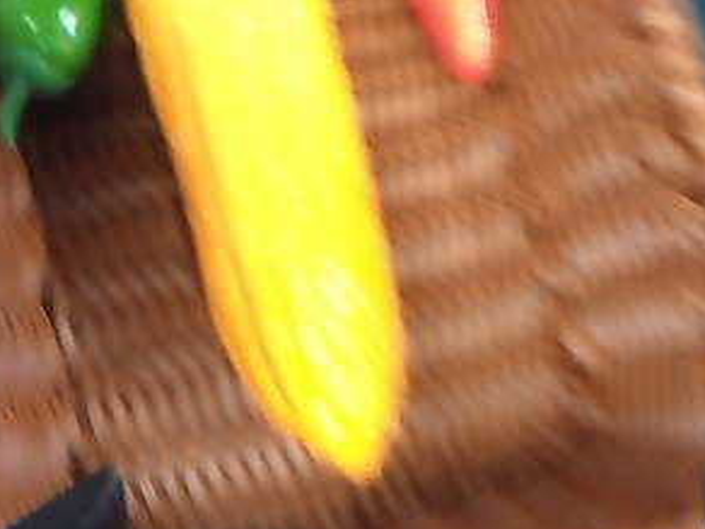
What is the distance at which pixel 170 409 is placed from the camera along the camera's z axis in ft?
0.893

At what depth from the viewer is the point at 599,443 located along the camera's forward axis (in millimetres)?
281

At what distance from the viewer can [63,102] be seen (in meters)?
0.289

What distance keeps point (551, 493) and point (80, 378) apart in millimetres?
118

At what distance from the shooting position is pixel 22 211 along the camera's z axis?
0.899 ft

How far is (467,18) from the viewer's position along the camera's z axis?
30.1 centimetres

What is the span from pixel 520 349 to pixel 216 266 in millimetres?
91

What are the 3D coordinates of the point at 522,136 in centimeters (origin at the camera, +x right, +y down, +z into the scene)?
(4.8, -3.6, 30.4)

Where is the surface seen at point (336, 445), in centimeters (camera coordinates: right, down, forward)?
(-0.3, 4.0, 24.3)

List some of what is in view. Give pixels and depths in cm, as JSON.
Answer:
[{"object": "basket", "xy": [645, 375], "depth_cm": 27.6}, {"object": "corn", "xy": [264, 170], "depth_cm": 24.8}]

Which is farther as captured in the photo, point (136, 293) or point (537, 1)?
point (537, 1)

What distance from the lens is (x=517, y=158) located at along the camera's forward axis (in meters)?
0.306

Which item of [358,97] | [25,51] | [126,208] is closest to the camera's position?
[25,51]

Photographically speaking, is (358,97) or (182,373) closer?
(182,373)

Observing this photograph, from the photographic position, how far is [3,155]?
272mm

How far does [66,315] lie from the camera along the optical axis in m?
0.274

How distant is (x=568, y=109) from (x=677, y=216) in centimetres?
4.5

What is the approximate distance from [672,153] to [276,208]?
0.329 feet
